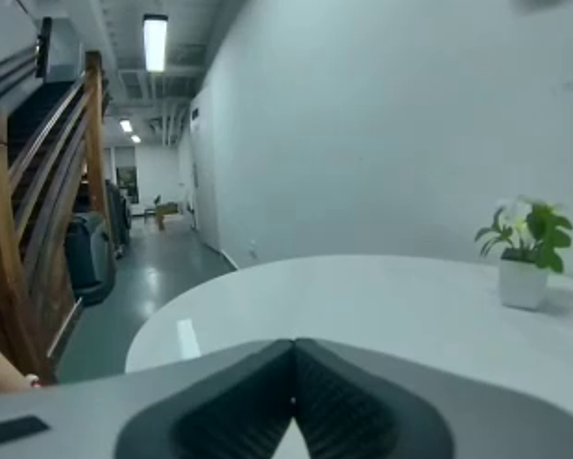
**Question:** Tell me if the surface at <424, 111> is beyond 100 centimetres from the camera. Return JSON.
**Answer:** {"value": false}

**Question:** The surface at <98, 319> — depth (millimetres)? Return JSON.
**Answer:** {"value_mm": 1803}

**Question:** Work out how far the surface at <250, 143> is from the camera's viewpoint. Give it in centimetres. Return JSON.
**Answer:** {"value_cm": 174.0}

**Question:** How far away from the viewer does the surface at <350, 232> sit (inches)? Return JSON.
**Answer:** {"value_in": 36.5}

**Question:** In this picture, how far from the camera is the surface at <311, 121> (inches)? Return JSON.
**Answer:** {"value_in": 41.0}

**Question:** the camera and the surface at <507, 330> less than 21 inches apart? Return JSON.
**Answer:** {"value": true}

